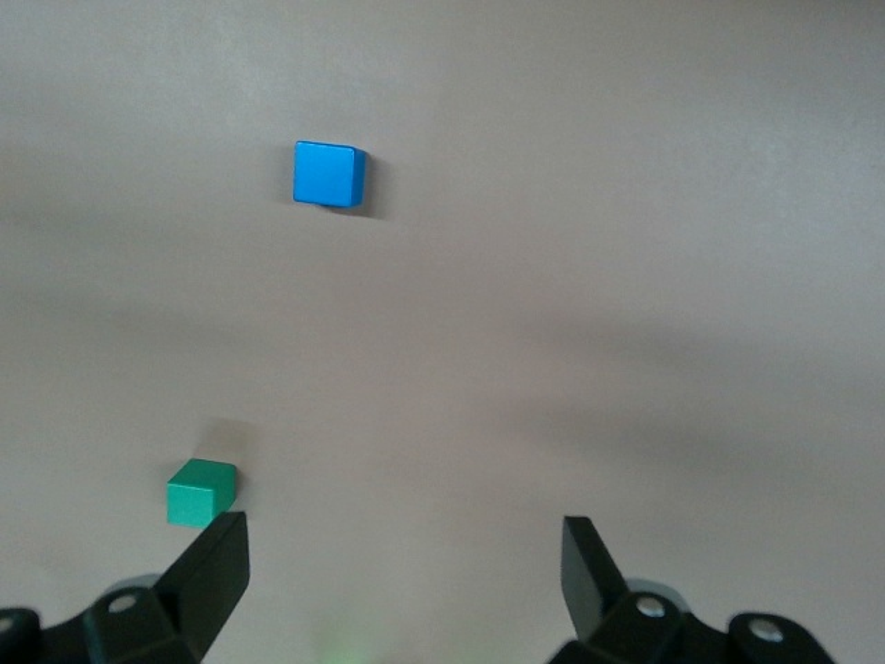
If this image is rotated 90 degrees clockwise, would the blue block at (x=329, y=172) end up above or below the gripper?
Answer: above
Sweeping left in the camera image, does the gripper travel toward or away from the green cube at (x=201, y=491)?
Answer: toward
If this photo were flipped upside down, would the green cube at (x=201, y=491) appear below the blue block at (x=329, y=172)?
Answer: no
